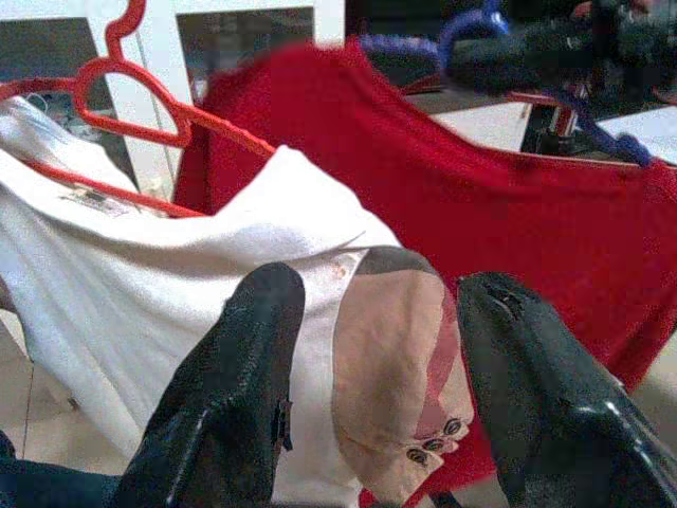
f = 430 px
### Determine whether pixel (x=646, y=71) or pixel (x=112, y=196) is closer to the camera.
pixel (x=646, y=71)

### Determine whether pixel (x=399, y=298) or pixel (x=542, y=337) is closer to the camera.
pixel (x=542, y=337)

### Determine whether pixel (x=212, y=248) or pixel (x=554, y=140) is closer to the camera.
pixel (x=212, y=248)

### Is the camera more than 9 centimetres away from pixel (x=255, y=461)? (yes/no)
no

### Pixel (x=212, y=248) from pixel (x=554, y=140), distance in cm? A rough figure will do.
36 centimetres

